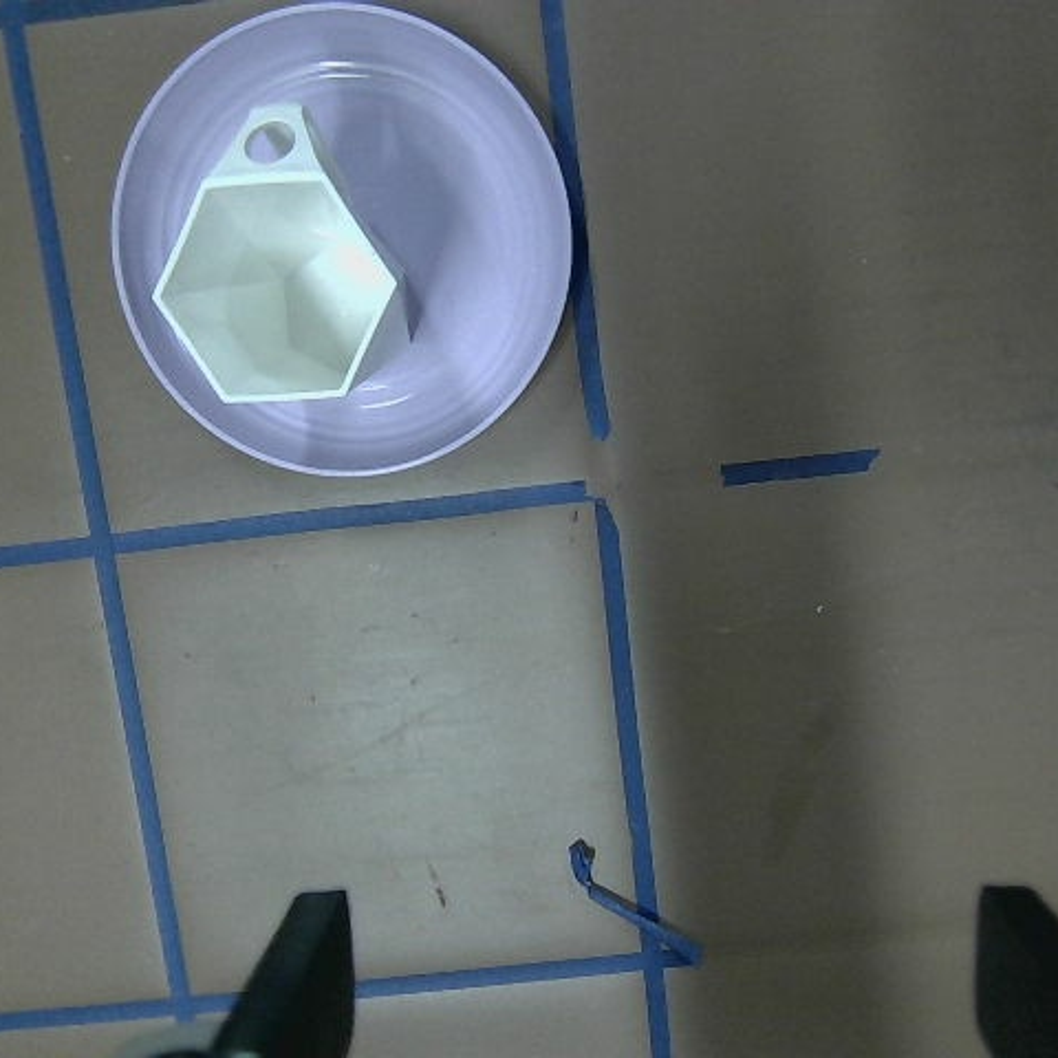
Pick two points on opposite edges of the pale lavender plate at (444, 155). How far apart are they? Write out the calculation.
Real span ≈ 19.8 cm
Opposite edges: (113, 239), (569, 239)
Span in the image = 569 - 113 = 456 px
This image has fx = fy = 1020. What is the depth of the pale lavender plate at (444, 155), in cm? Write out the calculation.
Distance = focal length × real span / span in the image = 1020 × 19.8 / 456 = 44.3 cm
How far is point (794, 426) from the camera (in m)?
0.474
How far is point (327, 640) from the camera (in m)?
0.489
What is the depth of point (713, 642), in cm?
48.8
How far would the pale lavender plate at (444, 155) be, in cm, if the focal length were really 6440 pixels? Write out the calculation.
Distance = focal length × real span / span in the image = 6440 × 19.8 / 456 = 279.6 cm
